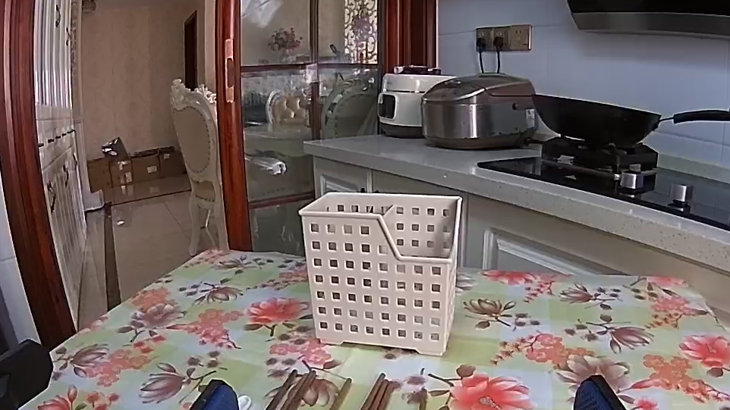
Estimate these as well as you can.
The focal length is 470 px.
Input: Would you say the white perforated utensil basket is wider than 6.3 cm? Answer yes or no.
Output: Yes.
